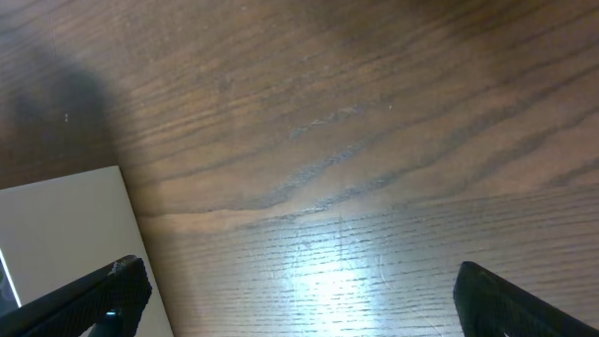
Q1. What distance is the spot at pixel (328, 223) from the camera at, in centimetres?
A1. 21.1 cm

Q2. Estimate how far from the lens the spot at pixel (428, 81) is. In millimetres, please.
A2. 178 mm

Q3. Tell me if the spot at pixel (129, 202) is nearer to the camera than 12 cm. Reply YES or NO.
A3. NO

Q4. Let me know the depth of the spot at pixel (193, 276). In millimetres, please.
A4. 255 mm

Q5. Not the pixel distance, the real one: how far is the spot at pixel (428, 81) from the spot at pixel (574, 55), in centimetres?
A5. 6.7 cm

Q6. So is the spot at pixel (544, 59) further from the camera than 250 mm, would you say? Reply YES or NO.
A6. NO

